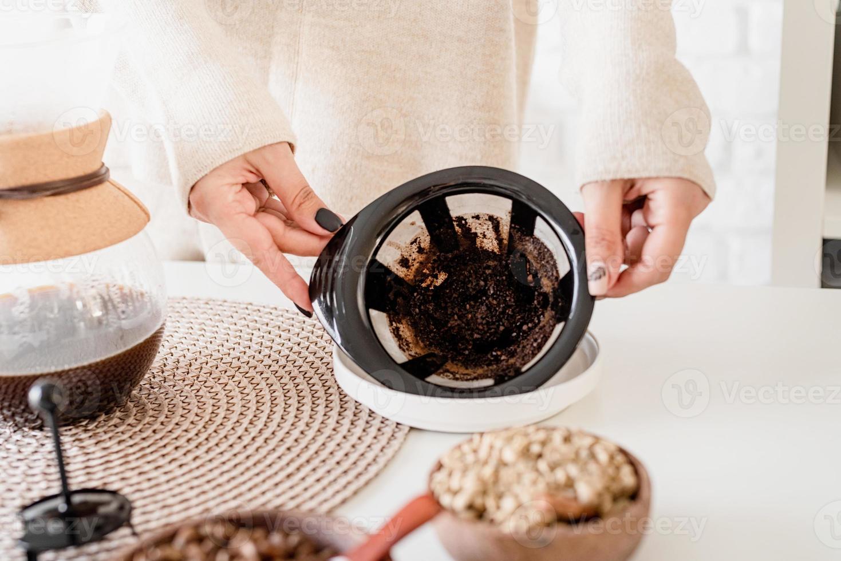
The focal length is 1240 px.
What's the camera's distance to the wet coffee grounds (mm)? Roughly is fine.
Answer:
It's about 567 mm away.
Please tell me the depth of pixel 347,159 as seen from the camera. [mm] Roughly is fine.
Answer:
It's about 756 mm away.
pixel 337,117 or pixel 563,253 nearer to camera
Answer:
The nearer one is pixel 563,253.
Quick one: depth of the black coffee filter basket (mm)? Roughly is fine.
Answer:
564 mm.
the camera and pixel 82,99 less than 1000 mm apart?
Answer:
Yes
